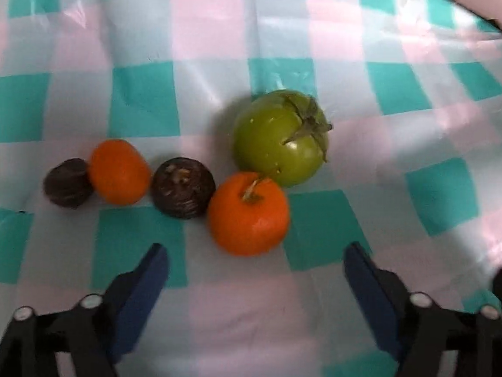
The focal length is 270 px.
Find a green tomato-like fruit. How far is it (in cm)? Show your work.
Pixel: (281, 139)
Edges: (236, 119), (326, 151)
Apparent size = sqrt((326 - 236)^2 + (151 - 119)^2) = 96 px
Real size: about 5.7 cm
Distance = focal length * real size / apparent size = 270 * 5.7 / 96 = 16.0 cm
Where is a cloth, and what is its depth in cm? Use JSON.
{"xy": [462, 151], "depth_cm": 17.8}
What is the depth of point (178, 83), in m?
0.177
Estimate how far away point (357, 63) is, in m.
0.215
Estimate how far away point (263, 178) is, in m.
0.134
